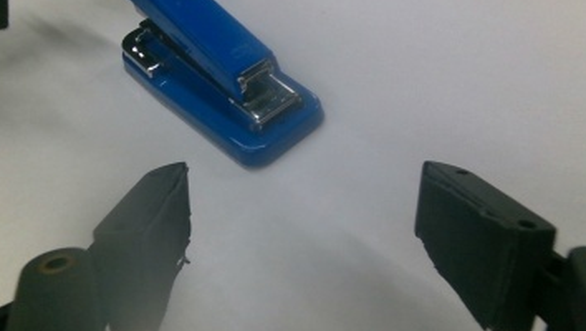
Of the point at (22,12) and the point at (310,166), which is a longer way from the camera? Use a full sentence.
Out of the point at (22,12) and the point at (310,166), the one further from the camera is the point at (22,12).

Determine whether the point at (325,263) or the point at (454,239) is closer to the camera. Use a full sentence.
Of the point at (325,263) and the point at (454,239), the one in front from the camera's view is the point at (454,239).

How far is the point at (101,199) from where the picture was taken? Use a full sentence.
The depth of the point at (101,199) is 0.159 meters.

the camera and the point at (202,225) less than 0.3 meters apart? (Y/N)
Y

